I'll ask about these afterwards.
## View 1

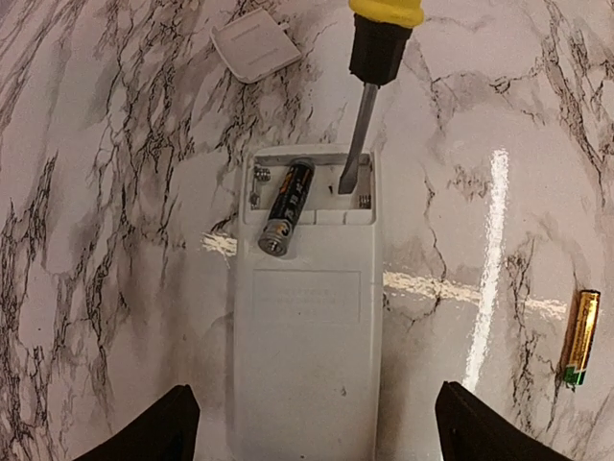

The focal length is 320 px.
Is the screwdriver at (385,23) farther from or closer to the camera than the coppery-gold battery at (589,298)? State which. closer
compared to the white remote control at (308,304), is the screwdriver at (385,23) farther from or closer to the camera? closer
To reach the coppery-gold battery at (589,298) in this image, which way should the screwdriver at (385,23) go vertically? down
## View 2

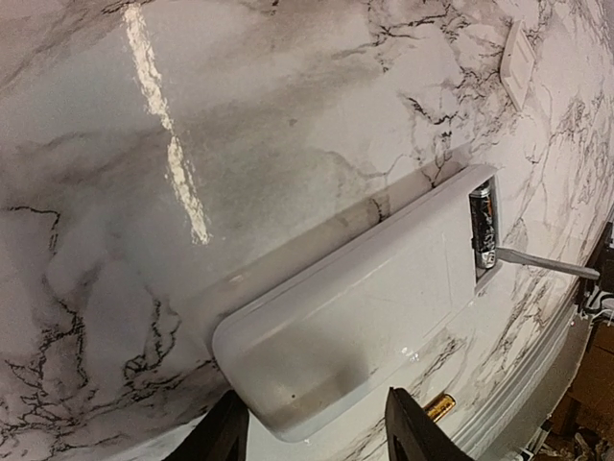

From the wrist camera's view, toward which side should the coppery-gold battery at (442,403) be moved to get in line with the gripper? left
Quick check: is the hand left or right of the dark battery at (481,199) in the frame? left
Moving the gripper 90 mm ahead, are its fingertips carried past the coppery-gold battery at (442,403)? yep
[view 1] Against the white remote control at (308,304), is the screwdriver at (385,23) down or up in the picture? up
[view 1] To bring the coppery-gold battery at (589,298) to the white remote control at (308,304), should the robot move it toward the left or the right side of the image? left
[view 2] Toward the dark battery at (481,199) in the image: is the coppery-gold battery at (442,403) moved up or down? up
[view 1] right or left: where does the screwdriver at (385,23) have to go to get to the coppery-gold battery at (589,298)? right
